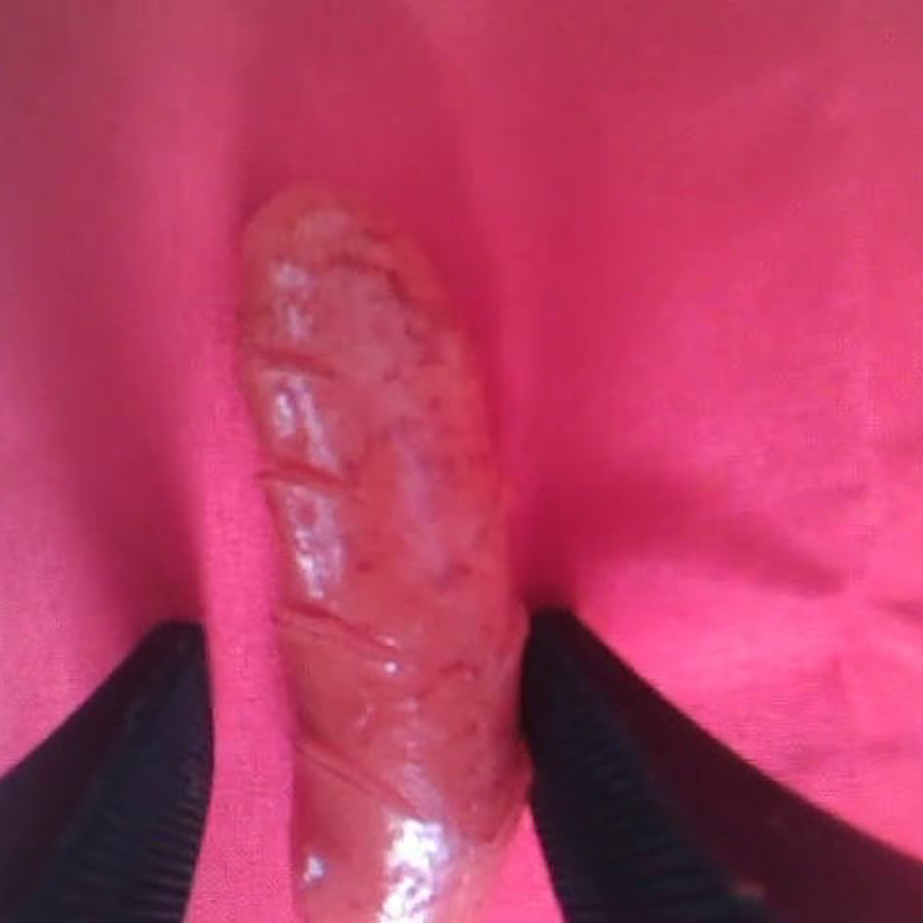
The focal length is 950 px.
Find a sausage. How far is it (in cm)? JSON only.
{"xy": [402, 623], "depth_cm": 10.5}
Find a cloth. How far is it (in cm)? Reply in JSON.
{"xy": [693, 212], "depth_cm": 11.2}
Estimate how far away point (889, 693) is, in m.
0.117
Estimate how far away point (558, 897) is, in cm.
9.6
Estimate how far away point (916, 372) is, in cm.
11.1
